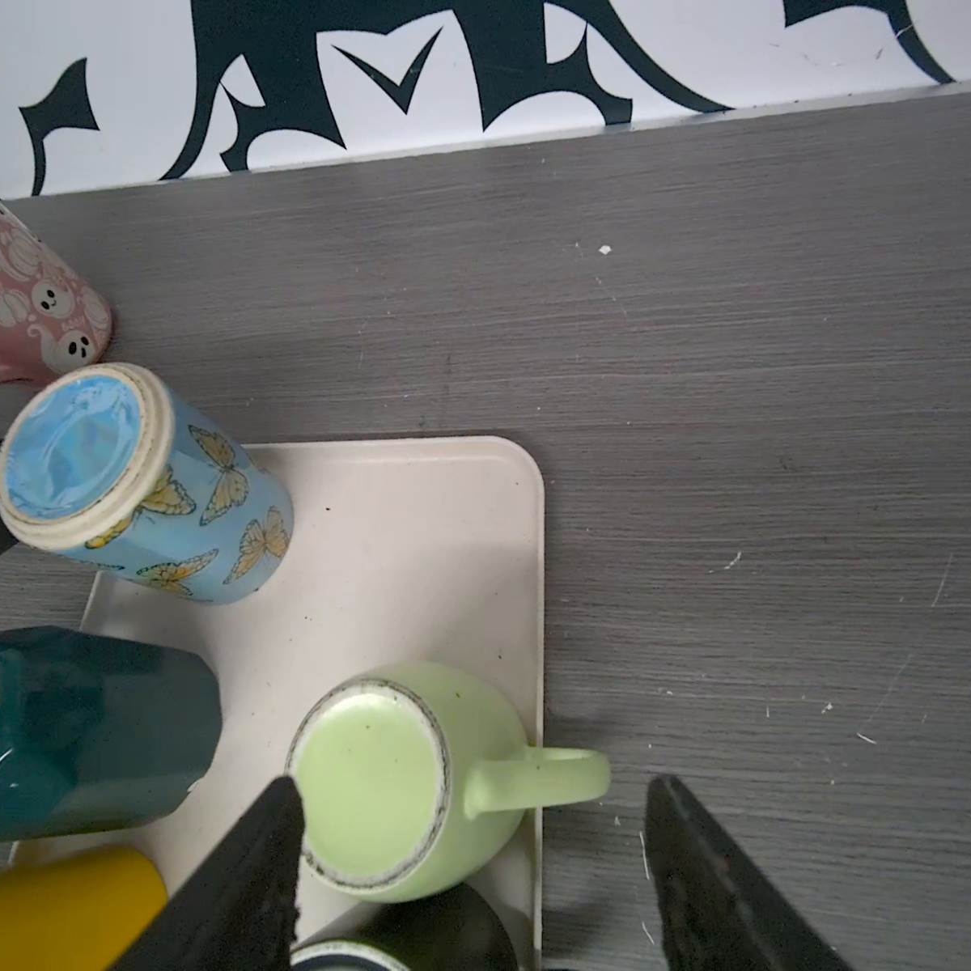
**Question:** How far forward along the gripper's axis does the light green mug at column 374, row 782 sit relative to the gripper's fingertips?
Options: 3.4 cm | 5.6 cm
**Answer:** 5.6 cm

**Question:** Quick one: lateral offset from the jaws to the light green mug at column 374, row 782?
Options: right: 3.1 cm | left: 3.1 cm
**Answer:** left: 3.1 cm

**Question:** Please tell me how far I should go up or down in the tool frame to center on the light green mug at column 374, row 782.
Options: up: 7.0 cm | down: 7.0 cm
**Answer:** down: 7.0 cm

